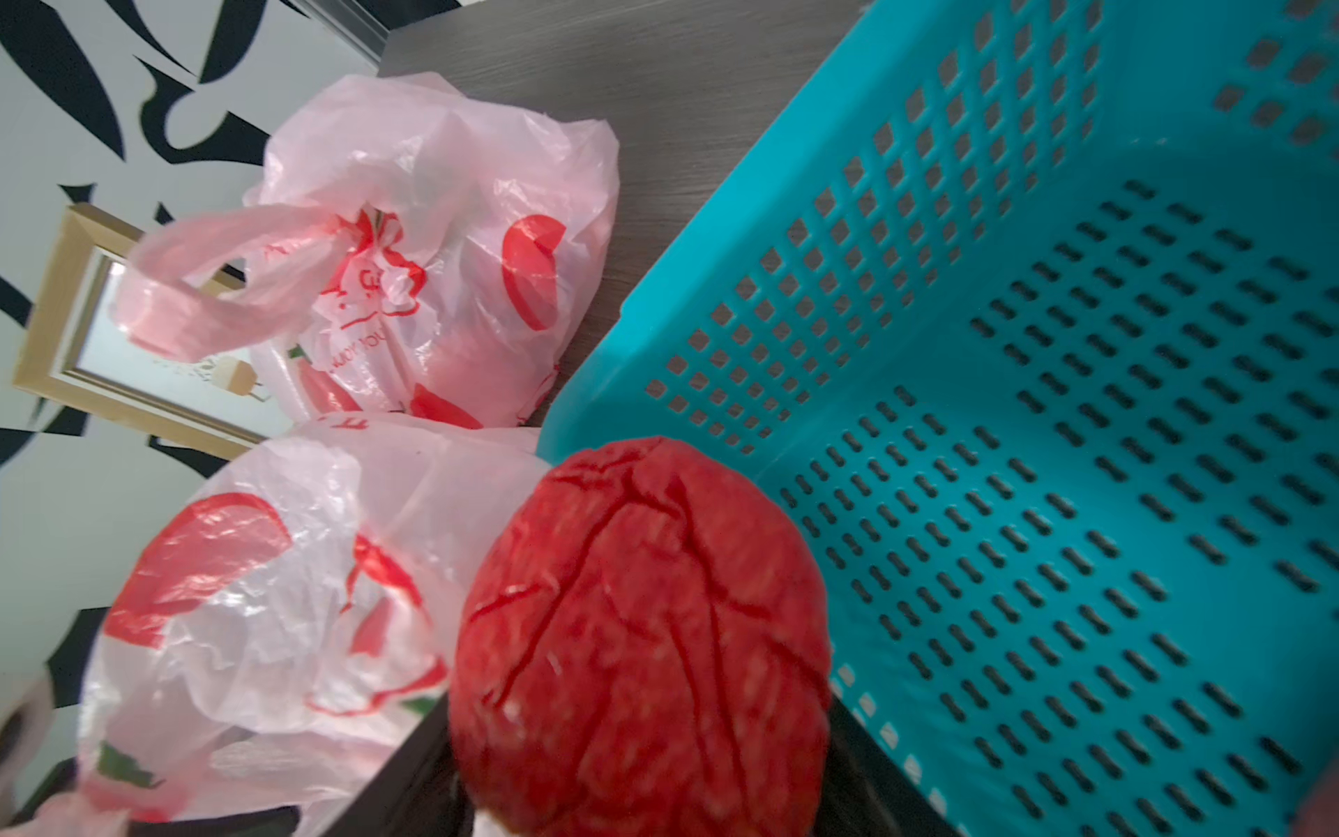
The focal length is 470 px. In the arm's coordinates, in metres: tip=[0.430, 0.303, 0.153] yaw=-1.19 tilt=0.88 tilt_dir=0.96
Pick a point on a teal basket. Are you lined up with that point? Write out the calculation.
Teal basket: pixel (987, 315)
Where the gripper would land if it went straight down: (816, 616)
Gap right in the picture: about 0.073 m
Gap up in the picture: about 0.107 m
Picture right, in the arm's axes = (cos(yaw), sin(yaw)) = (cos(-1.19), sin(-1.19)) = (0.372, -0.928)
Picture up, in the arm's axes = (-sin(yaw), cos(yaw)) = (0.928, 0.372)
Move = gap right * picture right + gap up * picture up = 0.073 * (0.372, -0.928) + 0.107 * (0.928, 0.372) = (0.126, -0.028) m
New position = tip + move = (0.430, 0.303) + (0.126, -0.028) = (0.556, 0.275) m
Distance to move = sqrt(0.126^2 + (-0.028)^2) = 0.129 m
Lined up (within 0.02 m)? 0.129 >= 0.02, so no
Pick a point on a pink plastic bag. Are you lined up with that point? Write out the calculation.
Pink plastic bag: pixel (420, 231)
Where the gripper would land if it went straight down: (816, 616)
Gap right in the picture: about -0.124 m
Gap up in the picture: about 0.148 m
Picture right, in the arm's axes = (cos(yaw), sin(yaw)) = (cos(-1.19), sin(-1.19)) = (0.372, -0.928)
Picture up, in the arm's axes = (-sin(yaw), cos(yaw)) = (0.928, 0.372)
Move = gap right * picture right + gap up * picture up = -0.124 * (0.372, -0.928) + 0.148 * (0.928, 0.372) = (0.091, 0.170) m
New position = tip + move = (0.430, 0.303) + (0.091, 0.170) = (0.521, 0.473) m
Distance to move = sqrt(0.091^2 + 0.170^2) = 0.193 m
Lined up (within 0.02 m)? 0.193 >= 0.02, so no
